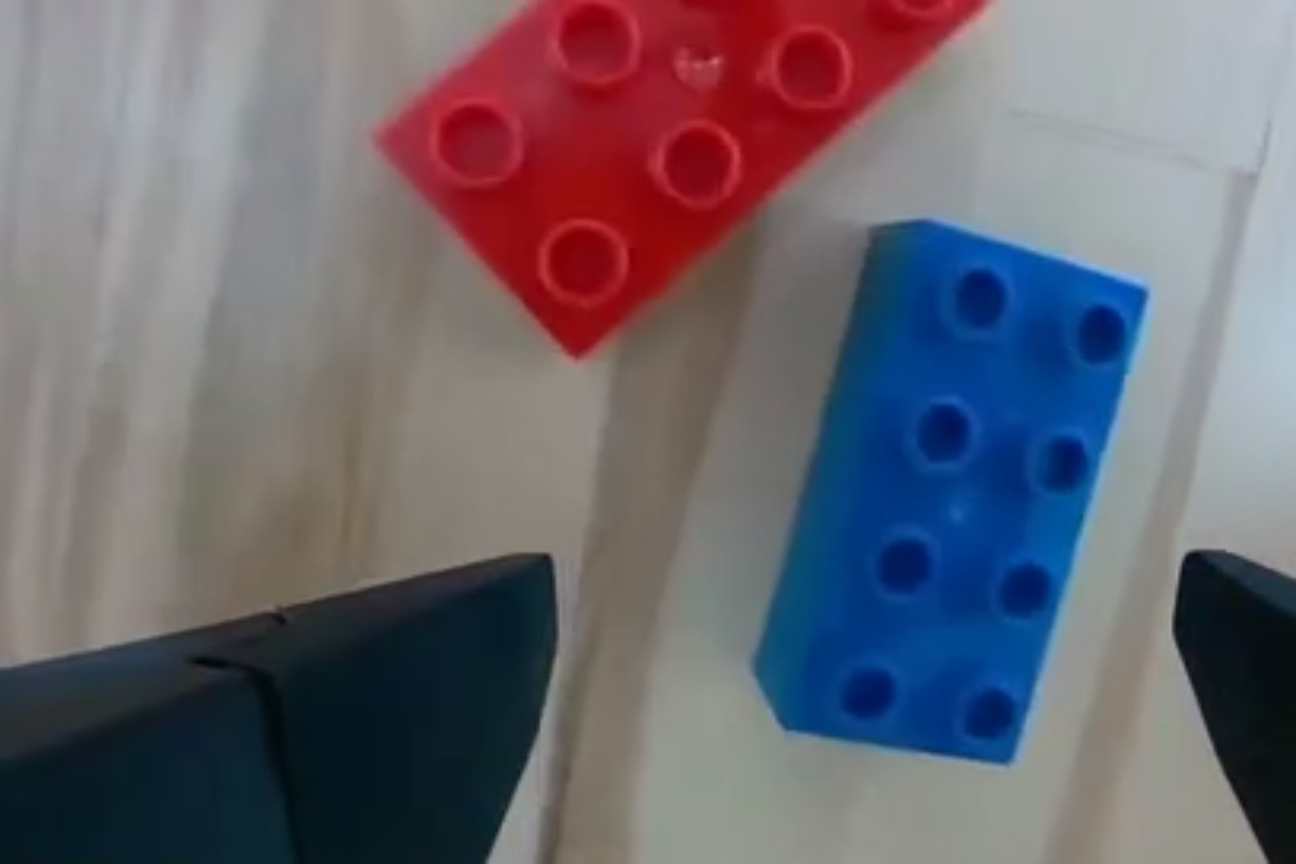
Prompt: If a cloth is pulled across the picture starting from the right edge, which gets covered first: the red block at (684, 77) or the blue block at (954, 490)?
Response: the blue block

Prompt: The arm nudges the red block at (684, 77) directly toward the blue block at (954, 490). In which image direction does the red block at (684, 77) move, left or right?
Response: right

